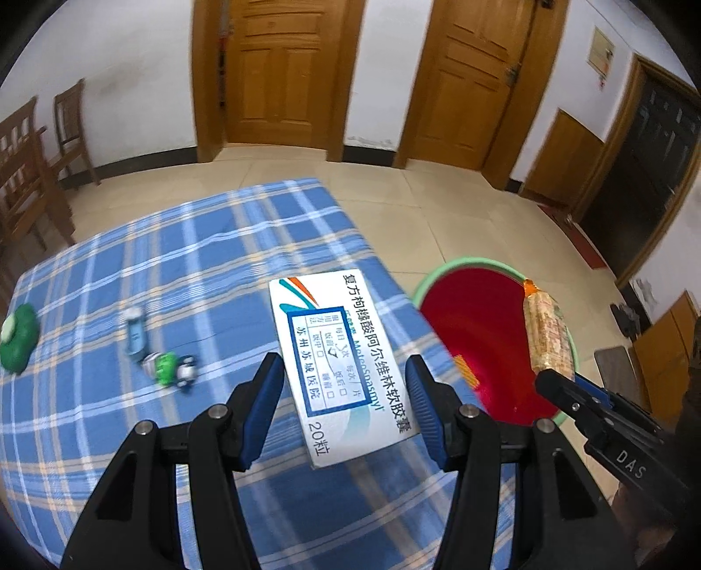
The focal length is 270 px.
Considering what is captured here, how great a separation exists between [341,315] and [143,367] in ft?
0.610

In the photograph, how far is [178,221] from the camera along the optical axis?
29.0 cm

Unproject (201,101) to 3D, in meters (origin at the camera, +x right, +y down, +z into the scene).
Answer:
(-0.912, -1.172, 1.187)

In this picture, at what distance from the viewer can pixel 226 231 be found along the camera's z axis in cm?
28.7

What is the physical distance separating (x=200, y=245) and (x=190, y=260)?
0.024 metres

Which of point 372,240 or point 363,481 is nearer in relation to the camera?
point 363,481

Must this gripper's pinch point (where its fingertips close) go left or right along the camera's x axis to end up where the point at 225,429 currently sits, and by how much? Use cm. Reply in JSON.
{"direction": "left", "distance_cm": 3.7}

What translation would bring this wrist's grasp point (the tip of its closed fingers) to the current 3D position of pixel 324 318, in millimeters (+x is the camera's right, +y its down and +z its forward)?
(-10, -22, -8)

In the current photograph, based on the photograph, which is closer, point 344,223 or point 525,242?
point 344,223

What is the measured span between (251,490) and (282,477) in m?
0.025

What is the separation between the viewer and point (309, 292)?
128mm

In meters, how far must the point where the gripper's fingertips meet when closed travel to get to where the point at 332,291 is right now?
0.035

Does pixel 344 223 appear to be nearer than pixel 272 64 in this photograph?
Yes

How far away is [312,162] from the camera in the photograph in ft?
5.280

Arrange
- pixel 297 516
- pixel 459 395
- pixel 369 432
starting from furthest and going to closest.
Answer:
pixel 459 395 → pixel 297 516 → pixel 369 432

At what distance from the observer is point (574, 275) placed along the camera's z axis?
4.336 feet

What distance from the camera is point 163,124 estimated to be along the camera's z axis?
122.7 centimetres

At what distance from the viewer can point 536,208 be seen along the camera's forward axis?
6.042 ft

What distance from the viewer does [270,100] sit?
4.887 ft

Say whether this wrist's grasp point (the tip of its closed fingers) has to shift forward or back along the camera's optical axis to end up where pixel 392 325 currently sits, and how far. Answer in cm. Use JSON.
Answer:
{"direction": "forward", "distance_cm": 10.4}

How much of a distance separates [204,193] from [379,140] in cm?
112.8

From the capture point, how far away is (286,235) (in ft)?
0.962

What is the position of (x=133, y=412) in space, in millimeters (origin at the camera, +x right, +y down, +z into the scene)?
(-172, 99, 148)

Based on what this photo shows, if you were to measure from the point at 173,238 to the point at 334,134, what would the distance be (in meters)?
1.552

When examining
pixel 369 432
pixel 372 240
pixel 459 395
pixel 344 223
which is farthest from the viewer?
pixel 372 240

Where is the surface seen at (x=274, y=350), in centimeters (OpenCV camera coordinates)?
(-5.8, 4.9, 20.6)

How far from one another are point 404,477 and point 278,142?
6.805ft
